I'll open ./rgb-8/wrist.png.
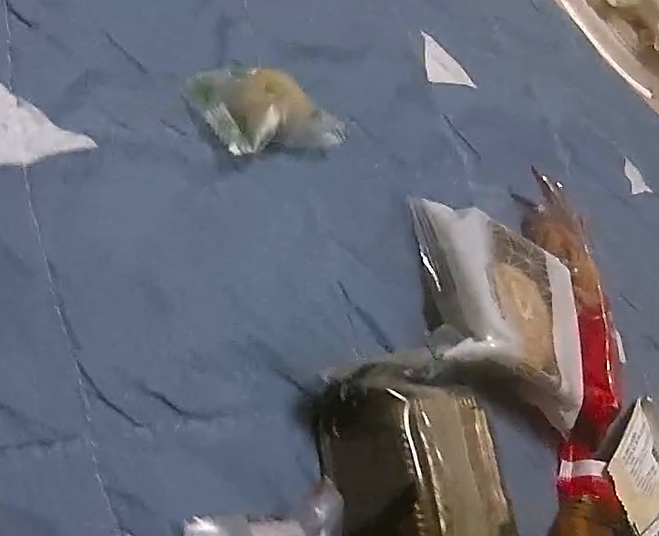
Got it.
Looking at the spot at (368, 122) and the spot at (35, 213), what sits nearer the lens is the spot at (35, 213).
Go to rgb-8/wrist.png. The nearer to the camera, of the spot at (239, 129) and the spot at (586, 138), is the spot at (239, 129).
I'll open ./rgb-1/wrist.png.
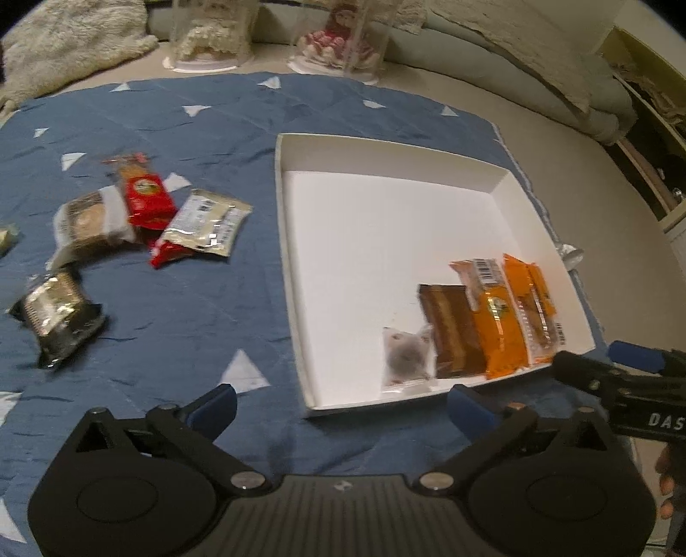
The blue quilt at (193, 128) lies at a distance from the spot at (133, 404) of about 33.0 cm.
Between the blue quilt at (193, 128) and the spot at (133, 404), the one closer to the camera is the spot at (133, 404).
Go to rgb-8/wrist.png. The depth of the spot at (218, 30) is 26.5 cm.
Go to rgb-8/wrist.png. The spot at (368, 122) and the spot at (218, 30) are 7.4 cm apart.
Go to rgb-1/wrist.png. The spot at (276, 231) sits 29.3 cm from the camera.
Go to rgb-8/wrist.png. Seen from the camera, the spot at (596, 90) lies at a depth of 47.8 cm.
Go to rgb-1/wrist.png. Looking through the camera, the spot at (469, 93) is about 66.4 cm away.
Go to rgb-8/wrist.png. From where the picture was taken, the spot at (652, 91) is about 62.8 cm away.
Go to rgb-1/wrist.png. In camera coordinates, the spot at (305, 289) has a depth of 26.9 cm.
